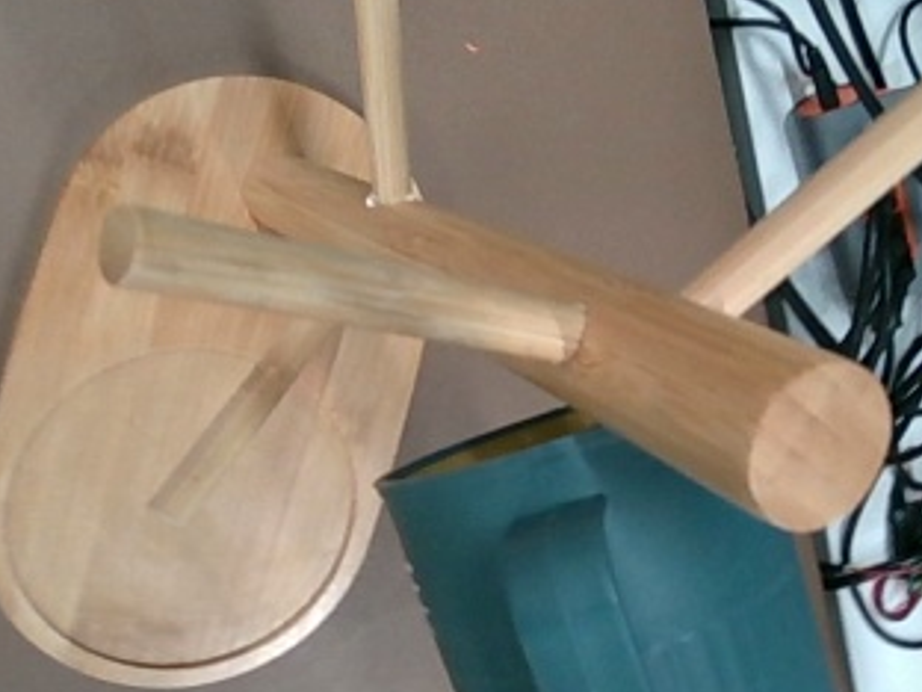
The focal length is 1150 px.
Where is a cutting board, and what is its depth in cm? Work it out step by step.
Pixel: (187, 456)
Opposite edges: (14, 330), (396, 437)
Size in the image = √((396 - 14)² + (437 - 330)²) = 397 px
Physical size ≈ 13.4 cm
Depth = focal length × physical size / size in the image = 1150 × 13.4 / 397 = 38.8 cm
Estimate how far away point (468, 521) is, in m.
0.21
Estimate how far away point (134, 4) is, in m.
0.35
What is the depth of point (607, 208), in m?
0.46
